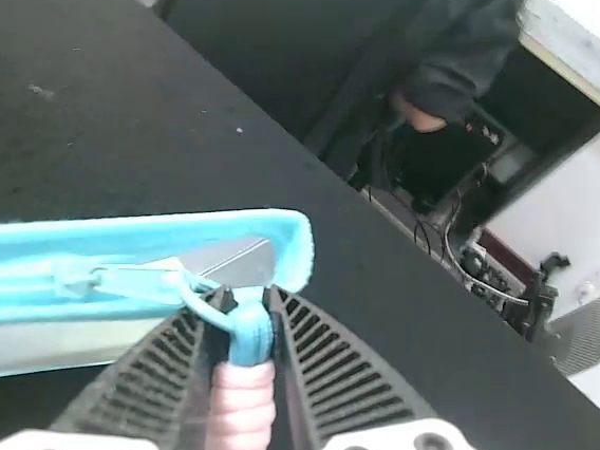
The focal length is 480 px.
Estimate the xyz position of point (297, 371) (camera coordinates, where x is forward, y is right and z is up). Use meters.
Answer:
(0.095, -0.001, -0.029)

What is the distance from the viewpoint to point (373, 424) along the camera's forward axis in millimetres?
84

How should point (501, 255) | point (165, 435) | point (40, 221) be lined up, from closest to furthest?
point (165, 435) → point (40, 221) → point (501, 255)

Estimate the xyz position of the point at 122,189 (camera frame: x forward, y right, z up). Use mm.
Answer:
(382, -144, 29)

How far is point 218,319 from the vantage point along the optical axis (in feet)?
0.362

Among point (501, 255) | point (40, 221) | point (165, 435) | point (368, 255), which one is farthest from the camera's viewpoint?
point (501, 255)

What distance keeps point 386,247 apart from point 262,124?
0.589 feet

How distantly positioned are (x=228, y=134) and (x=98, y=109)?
0.394 ft

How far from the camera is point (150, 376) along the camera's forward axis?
0.090 metres

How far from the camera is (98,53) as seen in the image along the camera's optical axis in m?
0.464

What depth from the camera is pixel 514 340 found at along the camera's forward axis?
1.506 ft

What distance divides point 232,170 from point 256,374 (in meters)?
0.342

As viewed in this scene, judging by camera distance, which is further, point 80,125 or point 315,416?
point 80,125

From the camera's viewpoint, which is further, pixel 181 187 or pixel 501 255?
pixel 501 255

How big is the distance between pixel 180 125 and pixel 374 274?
22.9 centimetres

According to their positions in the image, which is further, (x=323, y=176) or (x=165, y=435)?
(x=323, y=176)

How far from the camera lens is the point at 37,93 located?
1.329 feet

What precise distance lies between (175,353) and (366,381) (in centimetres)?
3.8

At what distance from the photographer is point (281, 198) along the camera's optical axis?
0.448m

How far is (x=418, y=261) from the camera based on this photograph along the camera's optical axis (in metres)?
0.470

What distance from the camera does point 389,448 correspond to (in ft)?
0.251

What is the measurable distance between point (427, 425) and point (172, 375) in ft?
0.152

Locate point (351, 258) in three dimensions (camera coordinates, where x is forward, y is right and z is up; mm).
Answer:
(438, 47, -30)
